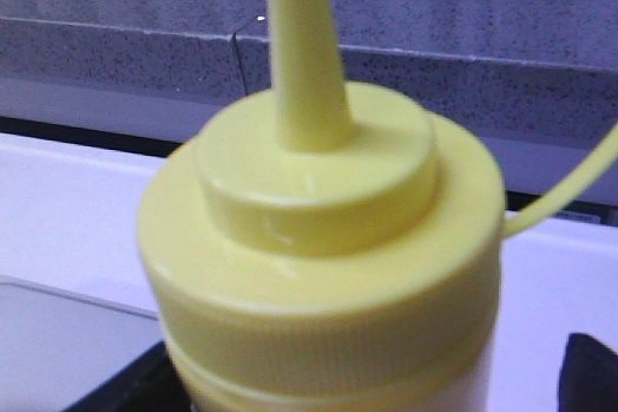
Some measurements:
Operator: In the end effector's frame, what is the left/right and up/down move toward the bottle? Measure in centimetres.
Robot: Left: 0.9cm, up: 4.4cm
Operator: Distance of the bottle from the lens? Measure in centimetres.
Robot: Around 7.3cm
